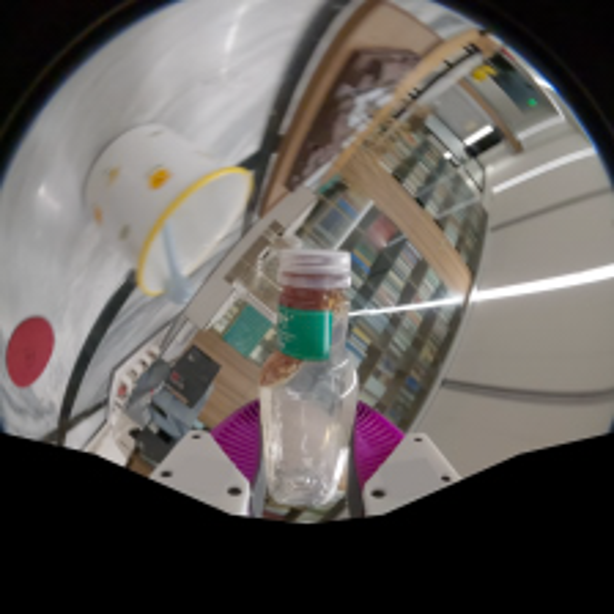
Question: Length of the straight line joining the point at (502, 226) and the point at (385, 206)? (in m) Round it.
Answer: 2.76 metres

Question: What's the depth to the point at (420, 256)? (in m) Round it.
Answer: 2.85 metres

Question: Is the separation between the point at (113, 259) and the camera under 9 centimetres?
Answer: no

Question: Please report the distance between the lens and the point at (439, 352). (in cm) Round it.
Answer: 283 centimetres

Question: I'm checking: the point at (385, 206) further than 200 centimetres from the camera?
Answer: yes

